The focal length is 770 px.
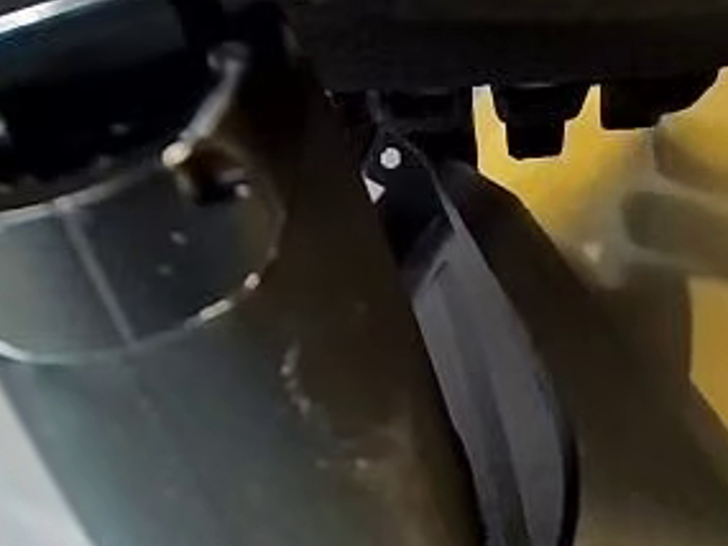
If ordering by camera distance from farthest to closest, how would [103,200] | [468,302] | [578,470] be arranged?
[468,302]
[578,470]
[103,200]

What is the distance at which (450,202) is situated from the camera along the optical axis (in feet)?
0.357

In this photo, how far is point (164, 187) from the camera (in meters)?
0.046

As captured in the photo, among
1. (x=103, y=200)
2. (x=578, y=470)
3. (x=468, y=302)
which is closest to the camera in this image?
(x=103, y=200)

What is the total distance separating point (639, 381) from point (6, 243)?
62 millimetres

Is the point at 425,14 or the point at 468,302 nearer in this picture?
the point at 425,14

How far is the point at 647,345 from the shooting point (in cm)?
12.6

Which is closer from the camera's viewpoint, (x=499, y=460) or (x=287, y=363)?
(x=287, y=363)

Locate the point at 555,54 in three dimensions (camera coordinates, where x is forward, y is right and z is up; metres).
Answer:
(0.073, 0.018, 0.020)

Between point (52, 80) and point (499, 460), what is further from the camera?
point (499, 460)

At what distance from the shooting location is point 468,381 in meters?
0.090

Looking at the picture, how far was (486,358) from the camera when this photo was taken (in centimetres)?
8.8

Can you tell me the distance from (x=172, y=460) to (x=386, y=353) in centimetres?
1.6

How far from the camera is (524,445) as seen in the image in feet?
0.257

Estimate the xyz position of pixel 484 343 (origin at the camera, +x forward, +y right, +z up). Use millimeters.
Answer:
(90, 14, -8)

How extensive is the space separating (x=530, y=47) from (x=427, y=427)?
3.5 centimetres

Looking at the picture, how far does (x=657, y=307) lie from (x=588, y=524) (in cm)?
7.0

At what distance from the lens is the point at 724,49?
0.236 feet

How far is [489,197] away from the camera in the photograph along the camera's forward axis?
109 millimetres

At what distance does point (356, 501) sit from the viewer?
0.056 metres

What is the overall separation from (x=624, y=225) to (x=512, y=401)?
0.245 feet

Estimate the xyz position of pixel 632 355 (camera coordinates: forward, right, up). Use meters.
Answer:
(0.084, 0.030, -0.009)
